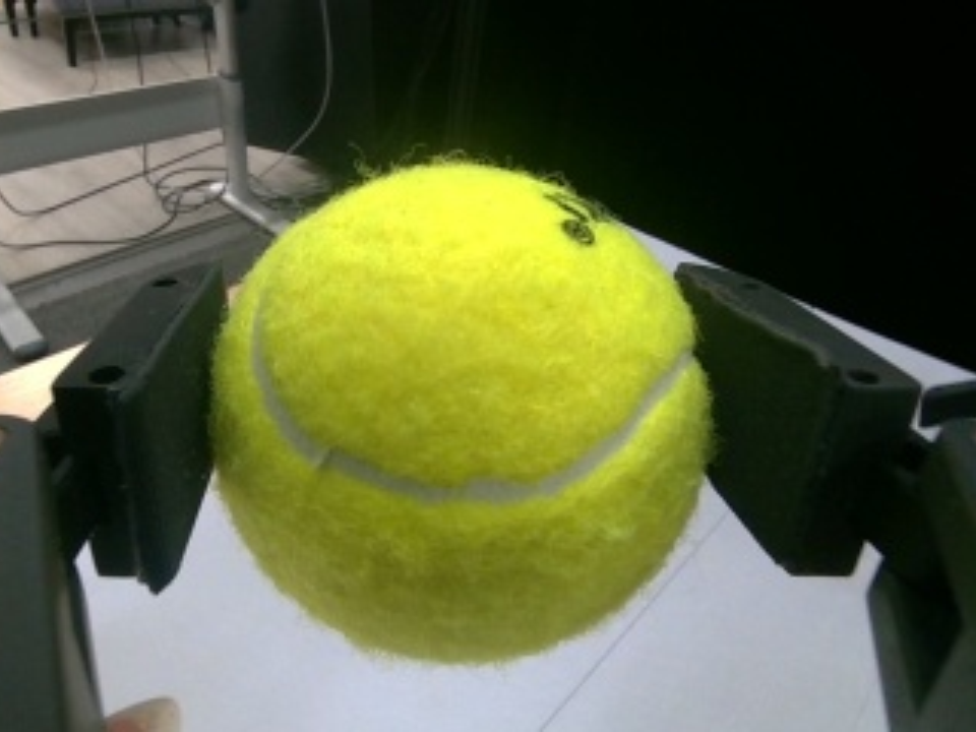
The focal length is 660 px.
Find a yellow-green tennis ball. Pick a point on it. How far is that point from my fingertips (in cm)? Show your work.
Where the fingertips would meet: at (434, 337), depth ≈ 10.8 cm
Yellow-green tennis ball: at (462, 410), depth ≈ 5.9 cm
Ahead = object depth − fingertip depth = 5.9 − 10.8 = -4.9 cm
Right of the fingertips ≈ 0.0 cm
Down from the fingertips ≈ 0.9 cm
Distance = √(ahead² + right² + down²) = √((-4.9)² + 0.0² + 0.9²) = 5.0 cm
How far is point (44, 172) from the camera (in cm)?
225.3
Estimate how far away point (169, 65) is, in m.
3.17
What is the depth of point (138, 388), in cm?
7.2
